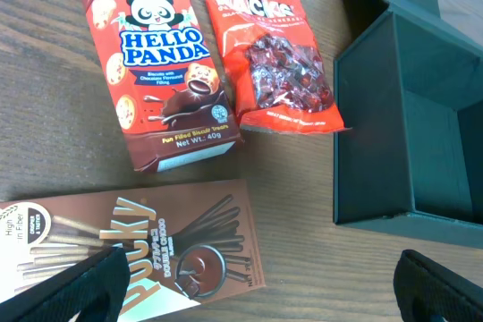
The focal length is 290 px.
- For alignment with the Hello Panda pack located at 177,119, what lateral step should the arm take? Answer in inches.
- Left: 2.1 inches
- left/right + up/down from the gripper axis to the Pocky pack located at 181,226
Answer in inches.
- Left: 1.9 inches; down: 1.8 inches
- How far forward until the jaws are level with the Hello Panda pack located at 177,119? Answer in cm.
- Approximately 10.9 centimeters
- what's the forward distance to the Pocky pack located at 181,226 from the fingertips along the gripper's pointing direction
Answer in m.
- Approximately 0.077 meters
